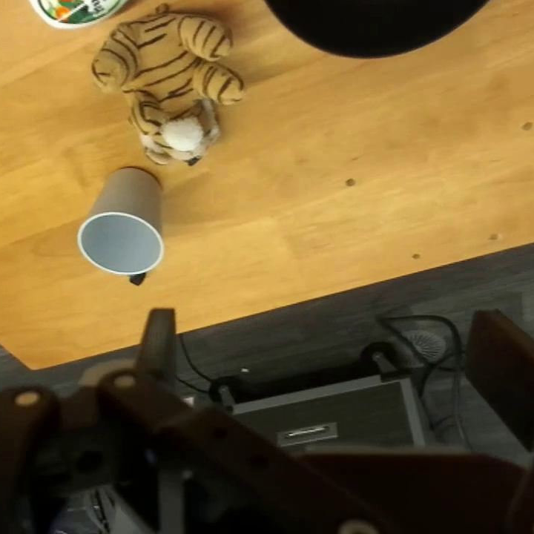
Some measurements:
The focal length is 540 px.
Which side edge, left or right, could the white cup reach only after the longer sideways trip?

right

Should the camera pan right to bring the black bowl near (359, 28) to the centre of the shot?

yes

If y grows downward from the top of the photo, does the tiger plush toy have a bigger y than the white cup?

no

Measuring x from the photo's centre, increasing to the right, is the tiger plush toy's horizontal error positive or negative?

negative

